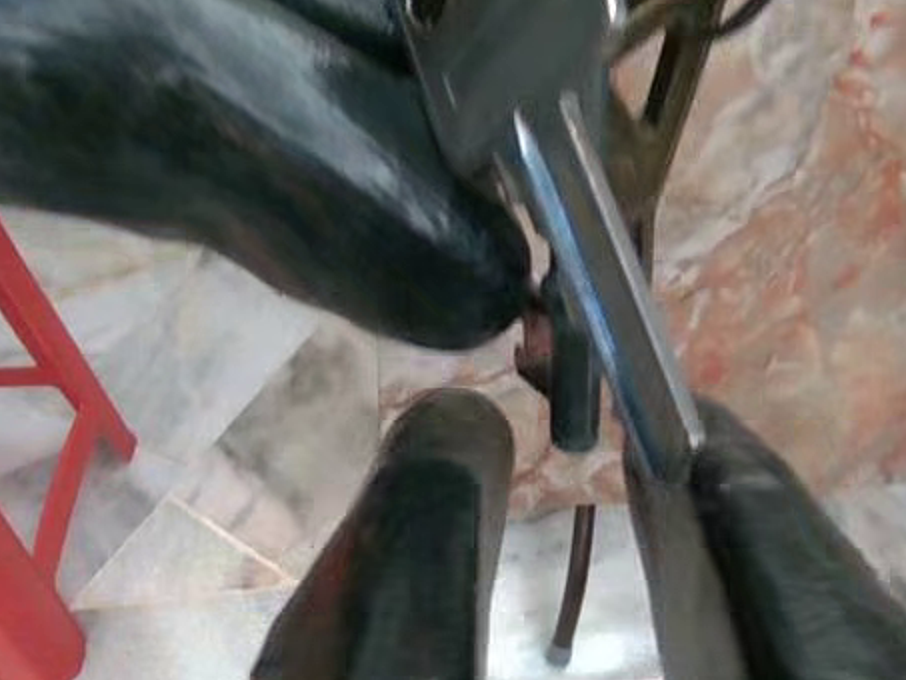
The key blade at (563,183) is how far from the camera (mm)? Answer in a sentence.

The key blade at (563,183) sits 73 mm from the camera.

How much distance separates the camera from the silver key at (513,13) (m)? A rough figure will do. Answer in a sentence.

The distance between the lens and the silver key at (513,13) is 0.07 m.

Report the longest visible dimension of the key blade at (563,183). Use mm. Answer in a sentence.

Physically, the key blade at (563,183) is about 37 mm in length.

